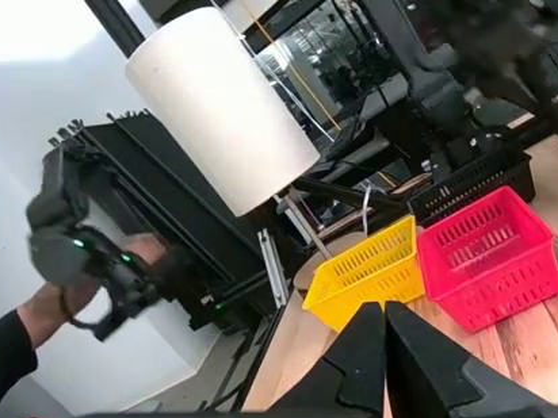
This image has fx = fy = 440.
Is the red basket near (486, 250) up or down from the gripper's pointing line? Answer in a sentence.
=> It's down.
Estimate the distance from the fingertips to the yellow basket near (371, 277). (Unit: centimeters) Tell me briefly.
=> About 37.6 centimeters from the yellow basket near (371, 277).
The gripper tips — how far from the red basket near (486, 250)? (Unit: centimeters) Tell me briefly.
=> approx 41.2 centimeters
